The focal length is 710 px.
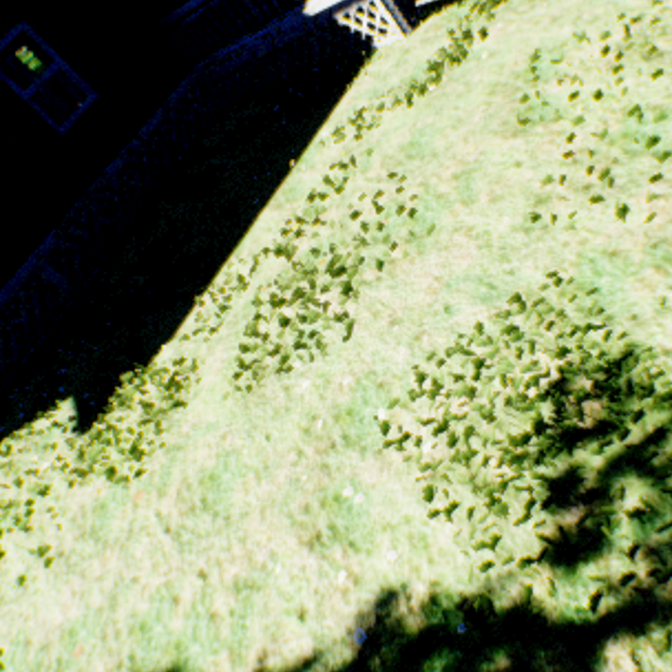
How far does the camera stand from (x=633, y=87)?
5.67 m

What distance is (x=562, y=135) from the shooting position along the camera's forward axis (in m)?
5.88

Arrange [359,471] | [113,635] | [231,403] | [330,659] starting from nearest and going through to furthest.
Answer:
[330,659] < [359,471] < [113,635] < [231,403]

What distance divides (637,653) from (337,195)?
5.77 m

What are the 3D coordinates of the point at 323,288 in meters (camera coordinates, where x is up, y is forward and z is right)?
(0.45, 6.62, -0.10)

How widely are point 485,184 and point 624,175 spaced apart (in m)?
1.36

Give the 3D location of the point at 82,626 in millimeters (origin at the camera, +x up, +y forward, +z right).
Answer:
(-2312, 5839, -1998)

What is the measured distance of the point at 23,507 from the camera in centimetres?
795

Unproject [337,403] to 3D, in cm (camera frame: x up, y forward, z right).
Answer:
(-53, 558, 2)

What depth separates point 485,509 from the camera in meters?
4.18

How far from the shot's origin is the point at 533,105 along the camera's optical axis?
646 cm

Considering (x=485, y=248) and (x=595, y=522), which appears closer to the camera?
(x=595, y=522)

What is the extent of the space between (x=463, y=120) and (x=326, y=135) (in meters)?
3.40

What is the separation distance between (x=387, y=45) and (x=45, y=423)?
7.46 m

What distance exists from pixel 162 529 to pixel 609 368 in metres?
3.83

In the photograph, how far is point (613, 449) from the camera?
153 inches

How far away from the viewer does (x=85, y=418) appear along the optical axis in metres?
8.70

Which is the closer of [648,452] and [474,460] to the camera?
[648,452]

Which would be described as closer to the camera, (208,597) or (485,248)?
(208,597)

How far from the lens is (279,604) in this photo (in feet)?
15.5

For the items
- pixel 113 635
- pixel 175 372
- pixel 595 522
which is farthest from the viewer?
pixel 175 372

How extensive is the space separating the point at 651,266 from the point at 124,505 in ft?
16.2

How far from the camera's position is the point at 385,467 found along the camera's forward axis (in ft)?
16.0
